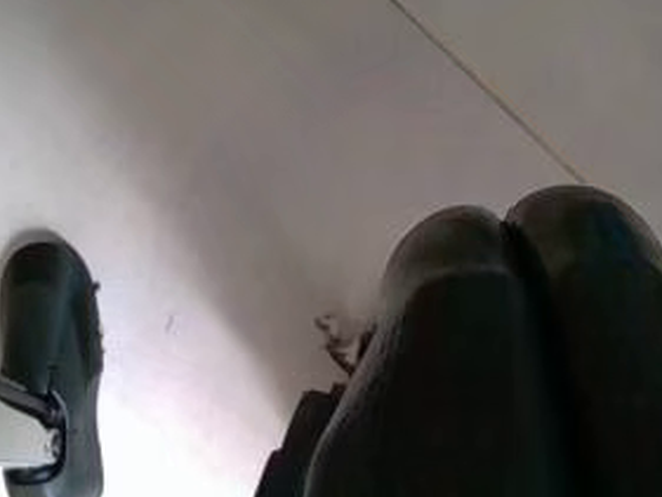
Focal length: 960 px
Q: Find the distance between point (10,38) and the camera.
A: 25.8 inches B: 16.7 inches C: 61.1 inches D: 39.7 inches
A: A: 25.8 inches
Q: How far is point (10,38) to point (24,107)?
A: 0.9 inches B: 0.4 inches C: 4.1 inches D: 1.9 inches
A: D: 1.9 inches
Q: How far apart, point to point, are point (90,184) and point (45,300)?
A: 1.4 inches B: 3.3 inches C: 0.9 inches D: 2.1 inches
A: B: 3.3 inches
Q: Would you say point (24,107) sits under 19 inches away from the camera?
A: No B: Yes
A: A: No
Q: Can you tell how far point (90,184) is from the camera?
A: 25.5 inches B: 17.4 inches C: 37.5 inches D: 11.8 inches
A: A: 25.5 inches
Q: What is the depth value of point (347,217)?
A: 13.9 inches B: 43.3 inches C: 24.5 inches
A: C: 24.5 inches
Q: What's the z-distance of point (564,12) from the camera?
A: 23.7 inches B: 40.6 inches C: 13.9 inches D: 69.4 inches
A: A: 23.7 inches
